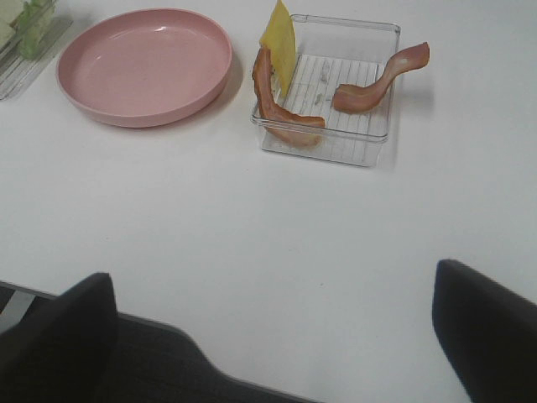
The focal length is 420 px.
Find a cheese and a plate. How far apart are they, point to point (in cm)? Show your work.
Cheese: pixel (278, 37), depth ≈ 45.2 cm
Plate: pixel (146, 67), depth ≈ 51.6 cm
Offset in the image plane ≈ 16.1 cm
Depth offset = 51.6 − 45.2 = 6.4 cm
Total distance = √(offset in the image plane² + depth offset²) = √(16.1² + 6.4²) = 17.3 cm
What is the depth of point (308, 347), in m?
0.32
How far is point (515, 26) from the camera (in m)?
0.55
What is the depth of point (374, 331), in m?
0.32
